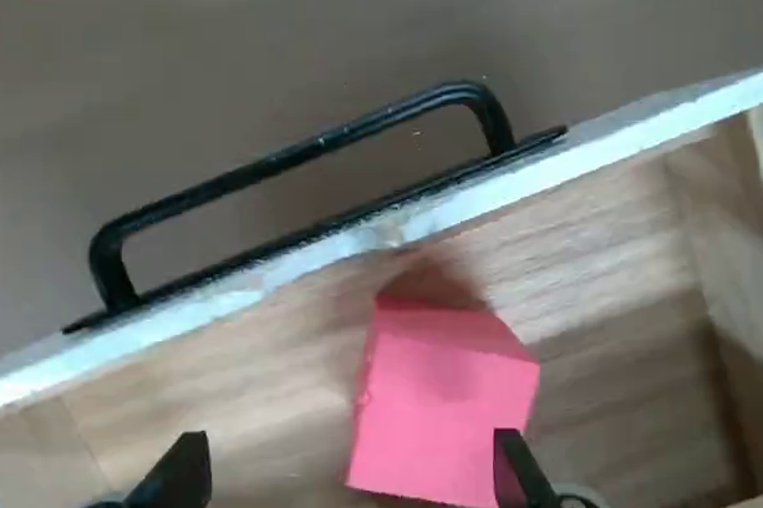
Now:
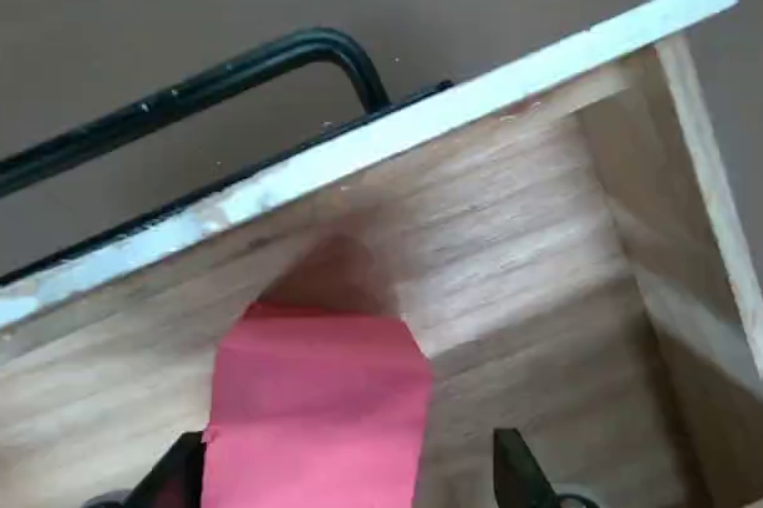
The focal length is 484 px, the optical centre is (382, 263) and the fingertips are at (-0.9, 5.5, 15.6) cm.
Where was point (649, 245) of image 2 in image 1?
[718, 263]
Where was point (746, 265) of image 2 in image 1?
out of view
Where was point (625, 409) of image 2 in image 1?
[683, 401]
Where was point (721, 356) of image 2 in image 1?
out of view
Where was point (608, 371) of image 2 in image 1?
[670, 368]
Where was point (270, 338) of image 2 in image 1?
[407, 328]
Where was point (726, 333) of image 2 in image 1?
out of view
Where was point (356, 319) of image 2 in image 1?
[466, 314]
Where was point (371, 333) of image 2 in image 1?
[480, 327]
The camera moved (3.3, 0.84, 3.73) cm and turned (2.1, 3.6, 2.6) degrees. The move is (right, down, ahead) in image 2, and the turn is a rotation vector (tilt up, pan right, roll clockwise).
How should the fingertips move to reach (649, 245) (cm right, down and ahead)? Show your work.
Match in image 1: (718, 263)
Lens distortion: small, but the shift is too small to rely on once the turn is undone
Depth by eye ≈ 18.2 cm
Right of the camera = (x - centre x) * depth / focal length = (649 - 382) * 18.2 / 484 = 10.0 cm
Down from the camera = (y - centre y) * depth / focal length = (245 - 263) * 18.2 / 484 = -0.7 cm
Offset = (right, down, depth) - fingertips = (10.0, -0.7, 18.2) - (-0.9, 5.5, 15.6) = (10.9, -6.2, 2.6) cm
Is that point where the fingertips would close? no
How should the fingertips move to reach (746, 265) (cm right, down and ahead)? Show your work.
Match in image 1: out of view, so can't triangulate
Depth by eye ≈ 14.9 cm
Right of the camera = (x - centre x) * depth / focal length = (746 - 382) * 14.9 / 484 = 11.2 cm
Down from the camera = (y - centre y) * depth / focal length = (265 - 263) * 14.9 / 484 = 0.1 cm
Offset = (right, down, depth) - fingertips = (11.2, 0.1, 14.9) - (-0.9, 5.5, 15.6) = (12.1, -5.4, -0.7) cm
Is that point where the fingertips would close? no
